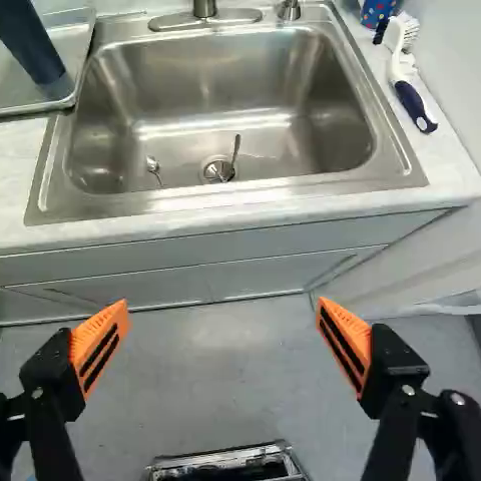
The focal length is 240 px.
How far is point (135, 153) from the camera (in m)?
0.643
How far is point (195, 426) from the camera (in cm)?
91.7
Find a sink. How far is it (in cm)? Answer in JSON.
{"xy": [232, 75], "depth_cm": 56.3}
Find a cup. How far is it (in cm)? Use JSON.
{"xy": [20, 43], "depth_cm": 37.2}
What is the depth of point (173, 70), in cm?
54.6
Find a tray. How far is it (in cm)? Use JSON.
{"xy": [1, 83], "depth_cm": 46.1}
